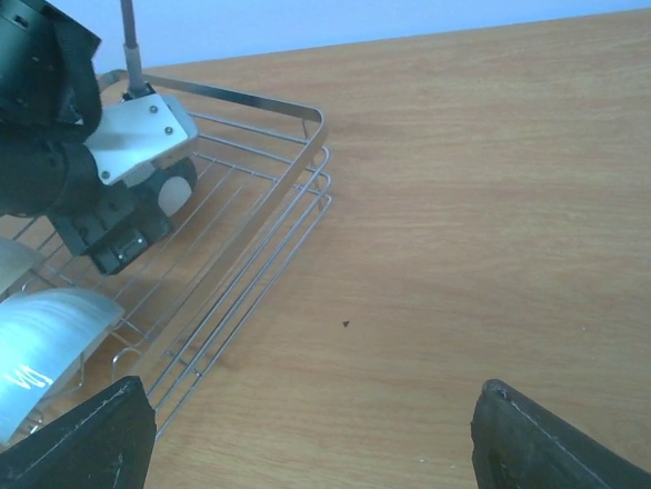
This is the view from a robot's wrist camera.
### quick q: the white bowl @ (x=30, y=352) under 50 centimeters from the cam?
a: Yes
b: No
a: Yes

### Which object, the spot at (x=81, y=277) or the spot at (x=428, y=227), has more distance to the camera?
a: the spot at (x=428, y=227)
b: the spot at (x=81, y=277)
b: the spot at (x=81, y=277)

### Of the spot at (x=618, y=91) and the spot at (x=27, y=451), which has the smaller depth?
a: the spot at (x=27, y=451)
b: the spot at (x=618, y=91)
a: the spot at (x=27, y=451)

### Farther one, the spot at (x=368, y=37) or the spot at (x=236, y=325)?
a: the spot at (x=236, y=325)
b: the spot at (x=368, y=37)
b: the spot at (x=368, y=37)

